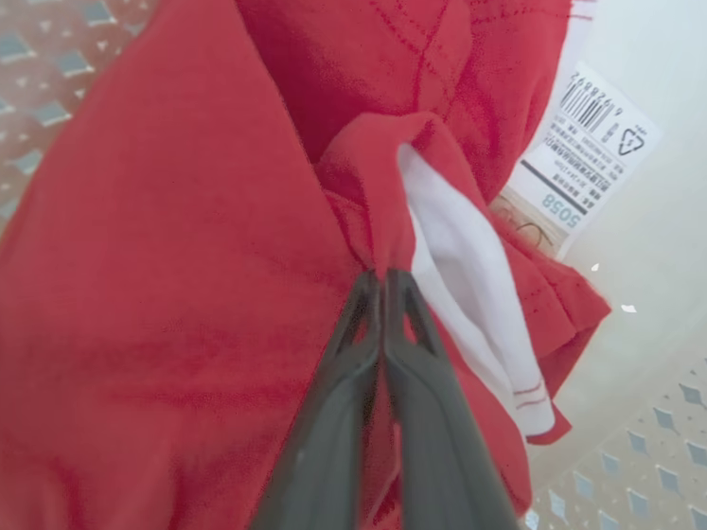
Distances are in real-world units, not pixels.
Could you work out the distance between the spot at pixel (656,246) and the spot at pixel (659,429)? -> 64 mm
The spot at pixel (672,226) is how far from the camera? -> 157 mm
Judging from the image, how far is the spot at pixel (639,321) from the spot at pixel (681,508)? -> 65 mm
Is the spot at pixel (659,429) or is the spot at pixel (639,321) the farther one from the camera? -> the spot at pixel (639,321)
Estimate, in the real 3D scene, the distance from the spot at pixel (672,226) to the spot at pixel (590,419). -> 76 mm
Looking at this photo, is the spot at pixel (701,17) or the spot at pixel (681,508) farther from where the picture was taken? -> the spot at pixel (701,17)
